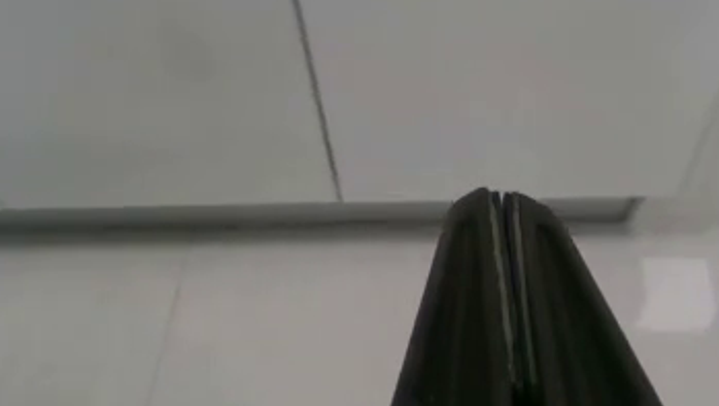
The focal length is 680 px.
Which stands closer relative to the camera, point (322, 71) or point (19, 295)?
point (322, 71)

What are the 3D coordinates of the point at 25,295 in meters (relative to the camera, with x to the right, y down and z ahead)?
(-0.407, 0.116, 0.887)

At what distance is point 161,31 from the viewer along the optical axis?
0.633m

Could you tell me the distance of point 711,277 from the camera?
79.2 cm

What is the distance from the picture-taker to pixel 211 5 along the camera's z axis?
60.4 cm

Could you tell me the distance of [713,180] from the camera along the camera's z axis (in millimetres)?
877

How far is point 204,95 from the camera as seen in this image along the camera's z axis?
0.696 meters

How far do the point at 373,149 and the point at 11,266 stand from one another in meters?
0.503

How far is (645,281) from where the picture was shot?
0.799m

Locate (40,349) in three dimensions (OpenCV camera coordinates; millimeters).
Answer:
(-371, 174, 841)

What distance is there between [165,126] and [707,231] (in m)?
0.669

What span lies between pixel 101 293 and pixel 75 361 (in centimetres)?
8.9

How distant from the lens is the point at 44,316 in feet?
2.839

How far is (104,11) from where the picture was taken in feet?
2.025

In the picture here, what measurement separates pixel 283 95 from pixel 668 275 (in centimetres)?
51.2

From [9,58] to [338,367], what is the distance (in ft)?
1.470

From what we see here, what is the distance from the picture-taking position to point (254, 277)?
86.1cm

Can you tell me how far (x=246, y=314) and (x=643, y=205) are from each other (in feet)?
1.744

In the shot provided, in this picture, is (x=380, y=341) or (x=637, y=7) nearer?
(x=637, y=7)

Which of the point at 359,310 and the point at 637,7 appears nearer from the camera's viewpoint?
the point at 637,7

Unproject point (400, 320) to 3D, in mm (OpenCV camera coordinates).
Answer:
(50, 141, 802)
